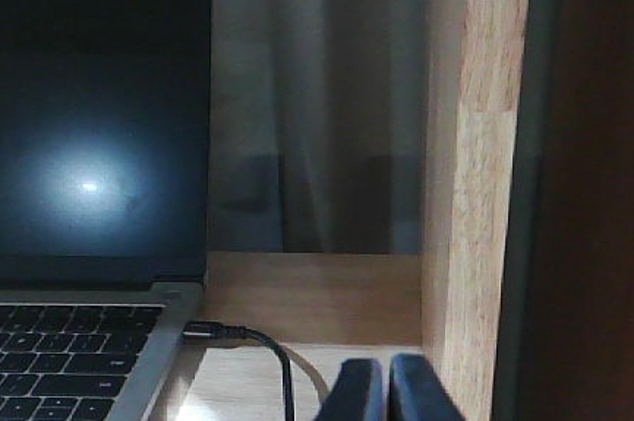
Forward distance along the approach axis, fingertips to the laptop? Tell me briefly. Answer: About 39.7 cm, forward only.
The laptop is on the left or the right of the end effector? Tell me briefly. Answer: Going by the photo, left.
